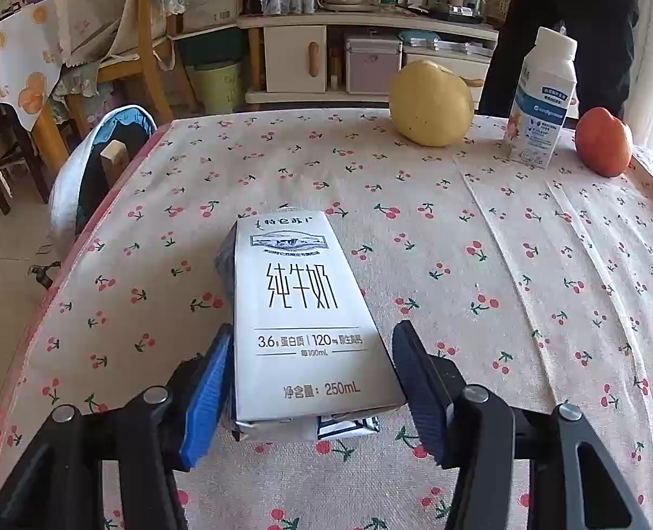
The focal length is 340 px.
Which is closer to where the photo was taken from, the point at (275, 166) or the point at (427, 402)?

the point at (427, 402)

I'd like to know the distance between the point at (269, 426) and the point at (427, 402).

0.047 meters

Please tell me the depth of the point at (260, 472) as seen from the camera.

0.119 meters

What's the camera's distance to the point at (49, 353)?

0.147 meters

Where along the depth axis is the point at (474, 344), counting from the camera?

0.159 meters

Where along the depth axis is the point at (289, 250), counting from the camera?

0.145 meters

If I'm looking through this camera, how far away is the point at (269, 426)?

0.092 meters

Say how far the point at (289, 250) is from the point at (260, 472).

0.098 meters

